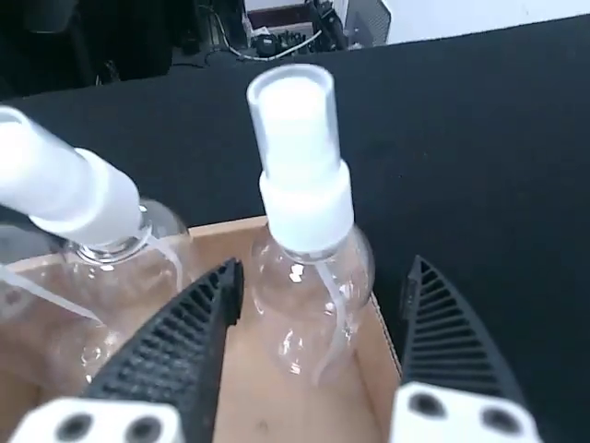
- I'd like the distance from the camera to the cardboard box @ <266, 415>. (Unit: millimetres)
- 188 mm
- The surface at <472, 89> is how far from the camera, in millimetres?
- 324 mm
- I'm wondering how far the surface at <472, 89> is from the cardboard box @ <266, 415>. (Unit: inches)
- 10.8 in
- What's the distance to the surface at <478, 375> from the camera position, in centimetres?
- 8.5 cm
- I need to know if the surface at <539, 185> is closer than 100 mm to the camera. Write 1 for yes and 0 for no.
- 0
